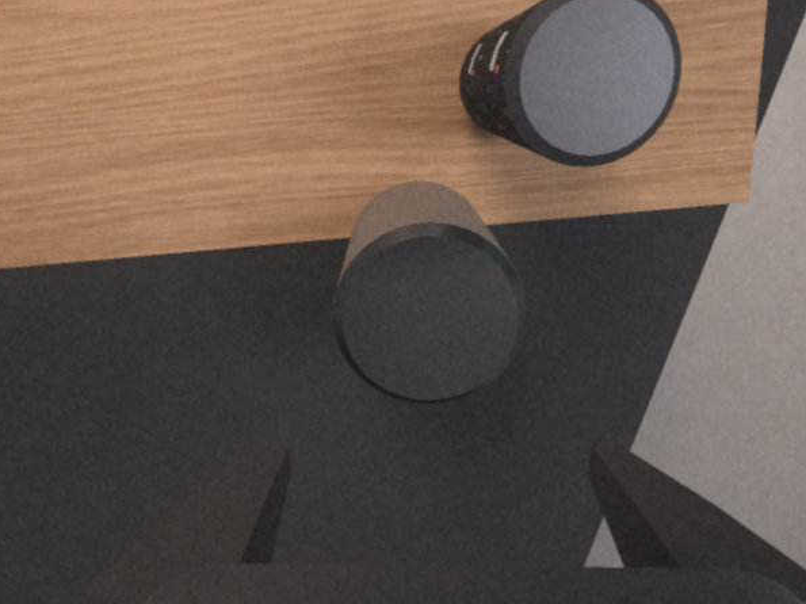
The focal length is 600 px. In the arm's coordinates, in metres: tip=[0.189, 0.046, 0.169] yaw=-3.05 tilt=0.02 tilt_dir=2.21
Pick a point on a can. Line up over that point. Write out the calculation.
Can: pixel (427, 297)
Going straight down, the gripper lands at: (421, 314)
Gap right in the image ≈ 0.003 m
Gap up in the image ≈ 0.007 m
Image right, in the arm's axes = (cos(yaw), sin(yaw)) = (cos(-3.05), sin(-3.05)) = (-0.996, -0.091)
Image up, in the arm's axes = (-sin(yaw), cos(yaw)) = (0.091, -0.996)
Move = gap right × image right + gap up × image up = 0.003 × (-0.996, -0.091) + 0.007 × (0.091, -0.996) = (-0.002, -0.007) m
Target = tip + move = (0.189, 0.046) + (-0.002, -0.007) = (0.187, 0.039) m
Distance to move = √((-0.002)² + (-0.007)²) = 0.007 m
Lined up to begin with (within 0.02 m)? 0.007 < 0.02, so yes
